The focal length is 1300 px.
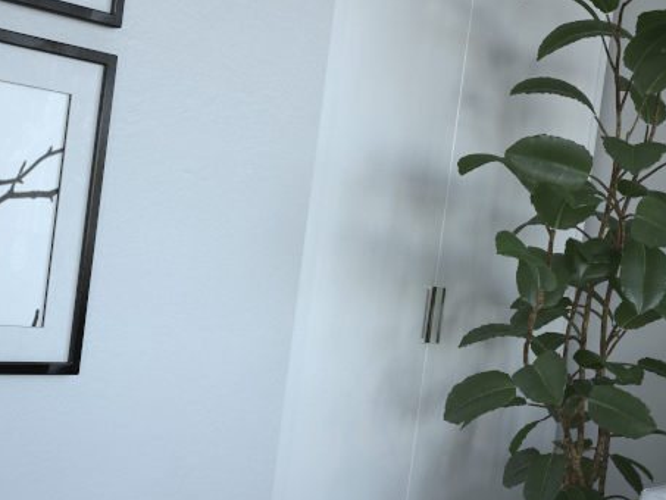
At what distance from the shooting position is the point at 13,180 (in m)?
1.99

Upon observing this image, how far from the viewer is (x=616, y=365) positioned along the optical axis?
2673 mm

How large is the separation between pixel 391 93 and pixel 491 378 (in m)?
0.65

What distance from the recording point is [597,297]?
2.88 metres

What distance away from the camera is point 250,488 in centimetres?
247

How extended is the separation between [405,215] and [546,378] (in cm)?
58

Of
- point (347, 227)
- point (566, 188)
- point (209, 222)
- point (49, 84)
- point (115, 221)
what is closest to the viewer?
point (49, 84)

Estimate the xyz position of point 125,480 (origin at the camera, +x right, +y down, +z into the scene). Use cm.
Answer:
(-36, 40, 224)

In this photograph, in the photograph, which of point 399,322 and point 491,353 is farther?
point 491,353

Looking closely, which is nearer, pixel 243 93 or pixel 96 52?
pixel 96 52

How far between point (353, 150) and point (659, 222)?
0.65m

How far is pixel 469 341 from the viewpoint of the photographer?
9.12ft

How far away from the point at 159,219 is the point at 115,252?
0.11 meters

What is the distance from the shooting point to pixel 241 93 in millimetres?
2341

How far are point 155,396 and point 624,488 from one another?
4.96ft

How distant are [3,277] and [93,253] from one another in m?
0.17

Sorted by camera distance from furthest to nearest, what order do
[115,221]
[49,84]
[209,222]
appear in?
[209,222] → [115,221] → [49,84]

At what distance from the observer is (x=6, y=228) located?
199 centimetres

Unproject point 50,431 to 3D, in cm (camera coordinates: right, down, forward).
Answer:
(-46, 30, 211)

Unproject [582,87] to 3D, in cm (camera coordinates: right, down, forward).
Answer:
(64, -41, 335)

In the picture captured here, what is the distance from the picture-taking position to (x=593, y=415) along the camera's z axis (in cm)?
260

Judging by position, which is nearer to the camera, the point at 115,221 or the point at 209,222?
the point at 115,221

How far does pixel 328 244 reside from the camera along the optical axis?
2707mm
